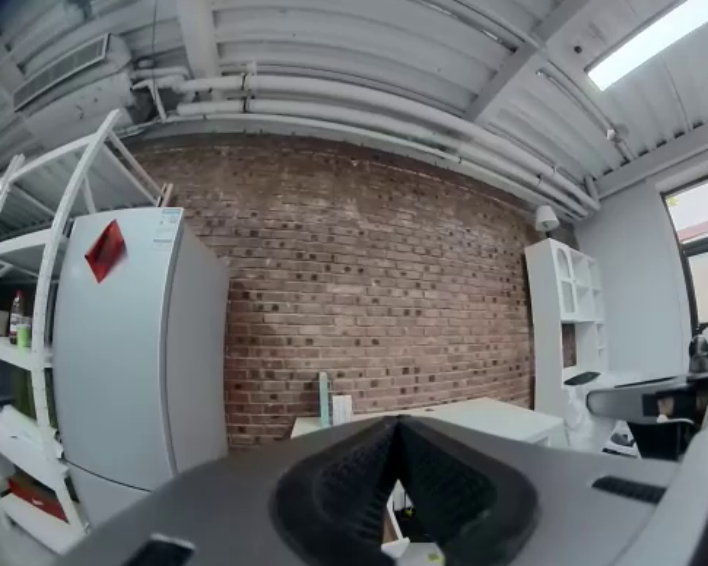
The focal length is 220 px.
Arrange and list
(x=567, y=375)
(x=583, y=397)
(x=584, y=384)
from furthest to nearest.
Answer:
(x=567, y=375), (x=584, y=384), (x=583, y=397)

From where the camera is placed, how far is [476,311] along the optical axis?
1350 mm

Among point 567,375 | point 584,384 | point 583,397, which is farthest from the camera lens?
point 567,375

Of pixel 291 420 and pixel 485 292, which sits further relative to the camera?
pixel 485 292

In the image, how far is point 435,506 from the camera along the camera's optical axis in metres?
0.059

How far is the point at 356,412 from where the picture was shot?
3.469 feet

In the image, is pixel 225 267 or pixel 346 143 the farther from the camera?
pixel 346 143

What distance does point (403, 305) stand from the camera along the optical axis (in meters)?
1.259

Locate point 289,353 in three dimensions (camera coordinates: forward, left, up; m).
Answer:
(1.081, 0.333, -0.351)

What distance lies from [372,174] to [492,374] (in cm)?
161.8

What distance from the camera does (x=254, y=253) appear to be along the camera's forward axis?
46.01 inches

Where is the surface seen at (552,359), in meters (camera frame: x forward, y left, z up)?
(1.141, -1.429, -0.527)

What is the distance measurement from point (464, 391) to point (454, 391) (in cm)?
8.4

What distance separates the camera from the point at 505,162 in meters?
1.411

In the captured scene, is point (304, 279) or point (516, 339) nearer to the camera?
point (304, 279)

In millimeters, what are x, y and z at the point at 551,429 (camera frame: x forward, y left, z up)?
(590, -841, -626)

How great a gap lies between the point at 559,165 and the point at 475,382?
7.766 ft

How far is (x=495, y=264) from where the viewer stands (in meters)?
1.481

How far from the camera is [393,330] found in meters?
1.211

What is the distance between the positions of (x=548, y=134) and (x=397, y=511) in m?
3.080

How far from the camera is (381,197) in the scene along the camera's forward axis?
4.606ft

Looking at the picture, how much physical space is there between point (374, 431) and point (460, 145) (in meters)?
1.785

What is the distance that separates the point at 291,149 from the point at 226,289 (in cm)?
96.9
